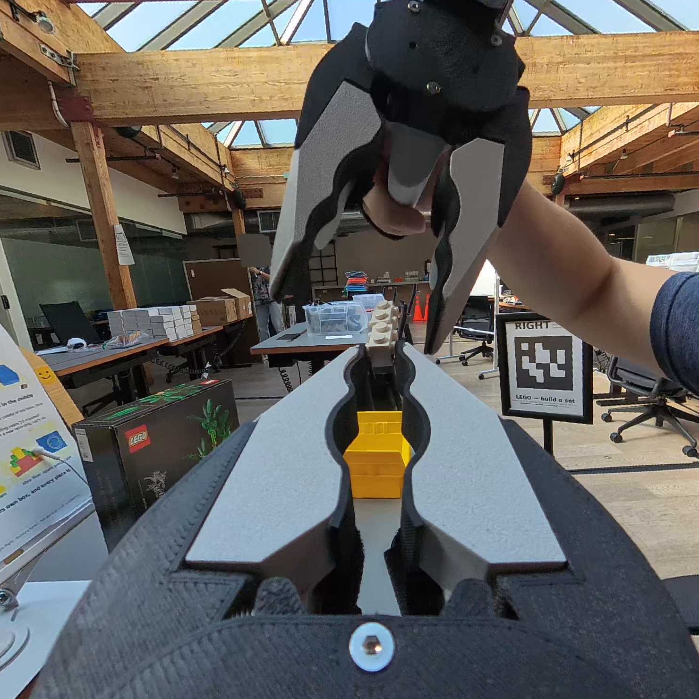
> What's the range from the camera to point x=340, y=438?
0.10 m
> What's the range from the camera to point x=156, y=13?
5.40 m
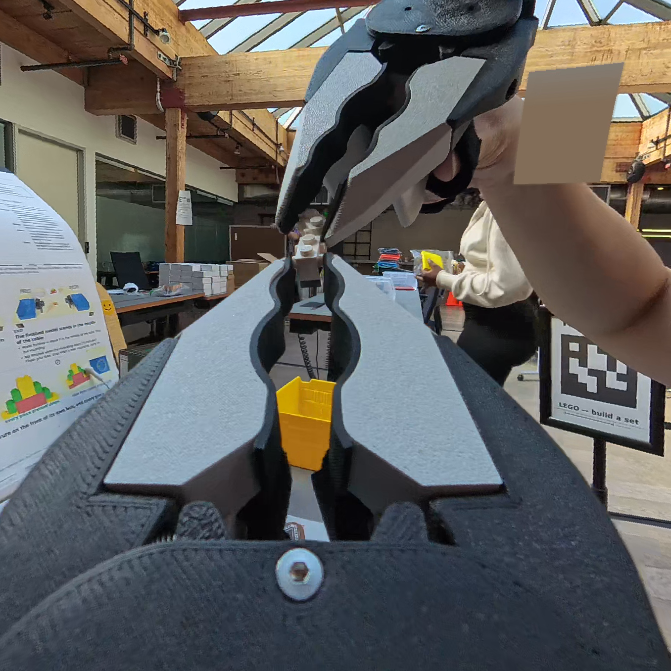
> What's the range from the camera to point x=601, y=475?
1.04 m
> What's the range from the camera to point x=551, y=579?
0.06 m
